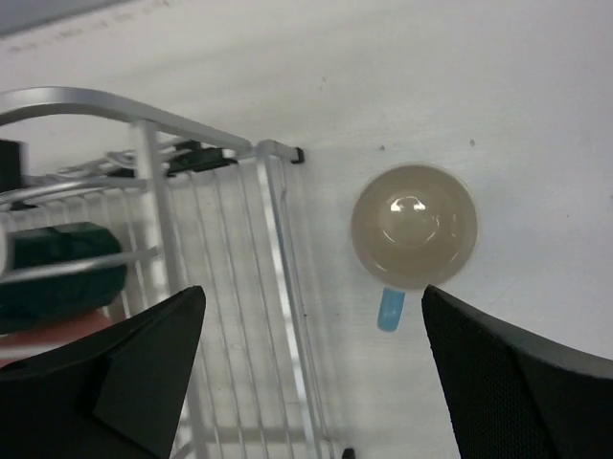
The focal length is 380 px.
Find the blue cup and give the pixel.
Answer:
(414, 226)

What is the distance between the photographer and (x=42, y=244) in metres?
0.293

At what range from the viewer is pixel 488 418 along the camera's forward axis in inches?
3.59

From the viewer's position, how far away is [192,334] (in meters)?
0.133

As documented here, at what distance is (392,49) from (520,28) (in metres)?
0.102

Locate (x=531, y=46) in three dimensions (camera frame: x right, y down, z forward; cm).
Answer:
(17.5, -15.2, 29.9)

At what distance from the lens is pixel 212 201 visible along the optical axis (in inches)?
14.67

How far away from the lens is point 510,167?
310mm

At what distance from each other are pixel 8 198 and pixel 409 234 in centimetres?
20.4

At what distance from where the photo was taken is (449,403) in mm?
117

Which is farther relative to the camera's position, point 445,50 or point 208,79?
point 208,79

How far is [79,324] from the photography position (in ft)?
1.109

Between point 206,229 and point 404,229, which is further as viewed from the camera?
point 206,229

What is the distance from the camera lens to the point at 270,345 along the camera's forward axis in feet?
1.221

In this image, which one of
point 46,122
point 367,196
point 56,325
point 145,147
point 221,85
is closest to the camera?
point 145,147

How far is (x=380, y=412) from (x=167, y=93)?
0.376 m

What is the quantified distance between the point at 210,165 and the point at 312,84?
5.01 inches

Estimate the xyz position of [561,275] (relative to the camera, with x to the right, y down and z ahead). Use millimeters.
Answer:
(205, 33, 308)
